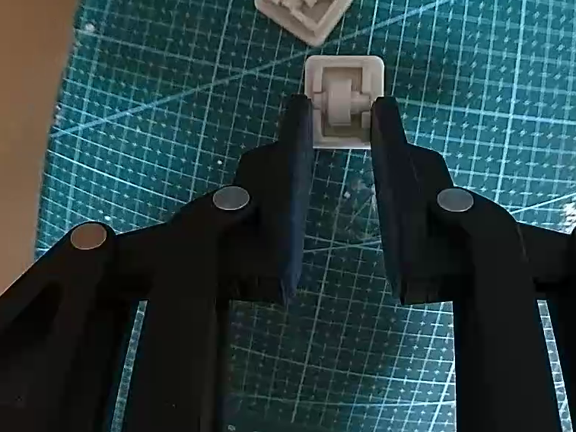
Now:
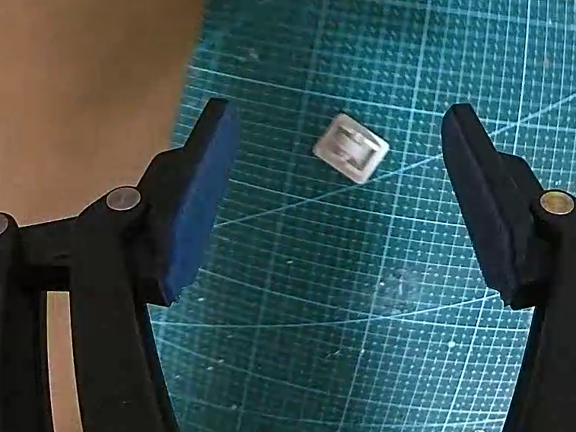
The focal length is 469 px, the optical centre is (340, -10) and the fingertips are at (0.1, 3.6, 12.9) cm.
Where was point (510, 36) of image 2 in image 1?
out of view
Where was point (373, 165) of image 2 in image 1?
[333, 21]
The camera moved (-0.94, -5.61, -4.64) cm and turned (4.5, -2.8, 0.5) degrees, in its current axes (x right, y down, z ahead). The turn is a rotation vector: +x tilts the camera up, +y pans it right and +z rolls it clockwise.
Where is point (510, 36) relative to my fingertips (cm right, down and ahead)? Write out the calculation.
In image 1: out of view, so can't triangulate
Depth ≈ 20.9 cm
Right of the camera ≈ 8.0 cm
Down from the camera ≈ 2.1 cm
Offset = (right, down, depth) − fingertips = (8.0, 2.1, 20.9) − (0.1, 3.6, 12.9) = (7.9, -1.5, 8.0) cm
Between the fingers? no
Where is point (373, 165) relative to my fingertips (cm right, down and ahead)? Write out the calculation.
In image 1: (333, 21)
Lens distortion: too large to triangulate
Depth ≈ 20.0 cm
Right of the camera ≈ 1.5 cm
Down from the camera ≈ 7.8 cm
Offset = (right, down, depth) − fingertips = (1.5, 7.8, 20.0) − (0.1, 3.6, 12.9) = (1.4, 4.2, 7.1) cm
Between the fingers? no
